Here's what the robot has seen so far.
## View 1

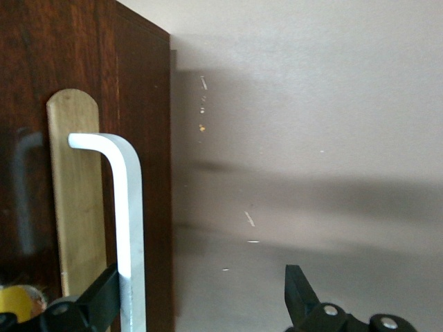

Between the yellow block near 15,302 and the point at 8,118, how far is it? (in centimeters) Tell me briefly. About 9 centimeters apart.
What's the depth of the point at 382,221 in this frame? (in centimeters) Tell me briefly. I'd estimate 23 centimeters.
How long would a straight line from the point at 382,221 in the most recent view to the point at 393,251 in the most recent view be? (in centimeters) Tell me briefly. About 3 centimeters, straight-line.
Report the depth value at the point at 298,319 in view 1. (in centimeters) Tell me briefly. Roughly 12 centimeters.
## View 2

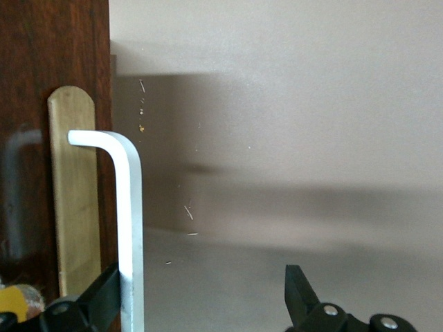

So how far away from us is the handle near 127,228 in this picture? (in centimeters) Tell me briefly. 13 centimeters from the camera.
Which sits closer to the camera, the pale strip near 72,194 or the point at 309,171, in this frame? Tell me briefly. The closer one is the pale strip near 72,194.
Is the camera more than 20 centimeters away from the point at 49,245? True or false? False.
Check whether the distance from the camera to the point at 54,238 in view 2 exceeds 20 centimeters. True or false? False.
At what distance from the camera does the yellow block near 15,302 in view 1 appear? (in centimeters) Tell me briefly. Estimated at 12 centimeters.
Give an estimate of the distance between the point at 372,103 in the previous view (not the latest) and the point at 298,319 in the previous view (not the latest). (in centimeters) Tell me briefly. Roughly 18 centimeters in a straight line.
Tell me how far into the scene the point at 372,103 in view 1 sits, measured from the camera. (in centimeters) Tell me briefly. 22 centimeters.
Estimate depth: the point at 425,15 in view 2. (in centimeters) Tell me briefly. About 22 centimeters from the camera.
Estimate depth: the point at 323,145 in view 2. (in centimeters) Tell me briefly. 25 centimeters or so.
